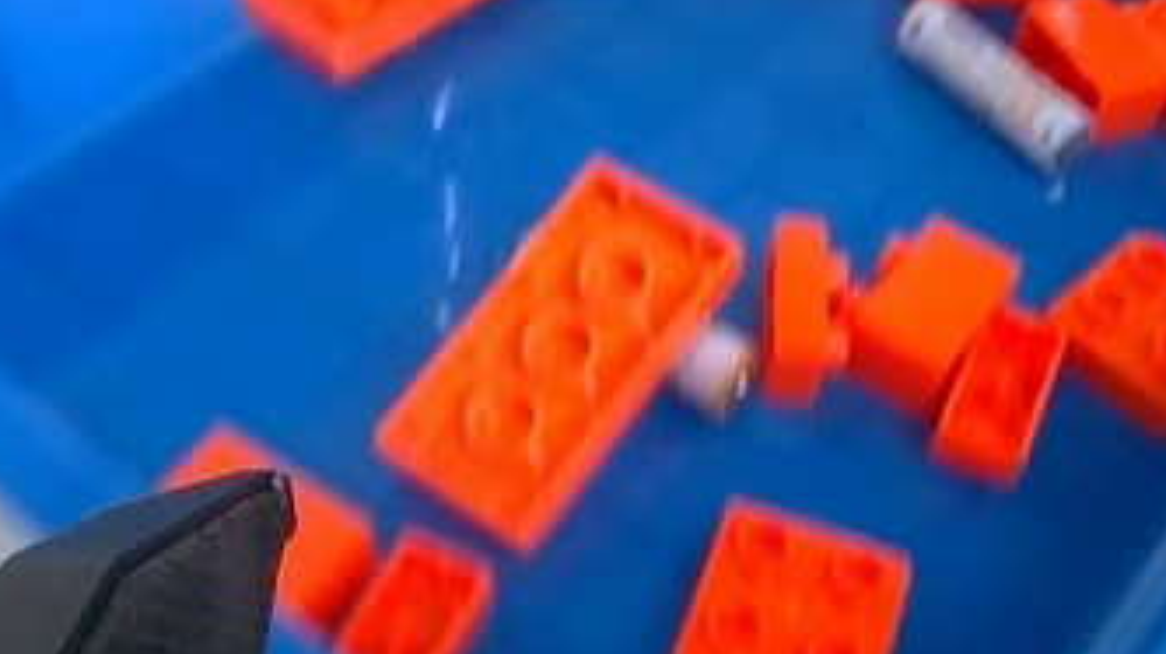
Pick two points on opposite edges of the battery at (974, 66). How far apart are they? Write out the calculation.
True size ≈ 4.8 cm
Edges: (907, 10), (1079, 153)
Size in the image = √((1079 - 907)² + (153 - 10)²) = 224 px
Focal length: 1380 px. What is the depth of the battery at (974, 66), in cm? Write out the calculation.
Depth = focal length × true size / size in the image = 1380 × 4.8 / 224 = 29.6 cm
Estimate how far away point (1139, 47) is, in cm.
28.5
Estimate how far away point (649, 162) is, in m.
0.275
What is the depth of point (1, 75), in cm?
24.3
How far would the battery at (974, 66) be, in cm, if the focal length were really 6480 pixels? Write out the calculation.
Depth = focal length × true size / size in the image = 6480 × 4.8 / 224 = 138.9 cm
